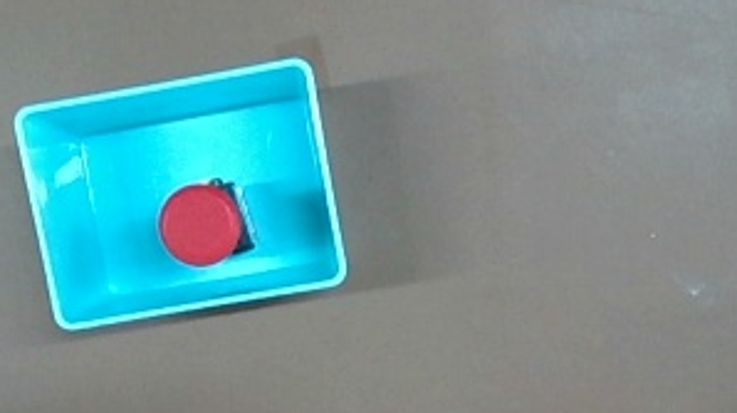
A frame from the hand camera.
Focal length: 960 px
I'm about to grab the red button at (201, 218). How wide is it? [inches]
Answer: Side to side, the width of the red button at (201, 218) is about 1.6 inches.
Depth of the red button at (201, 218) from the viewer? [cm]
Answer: In this image, the depth of the red button at (201, 218) is roughly 45.0 centimeters.
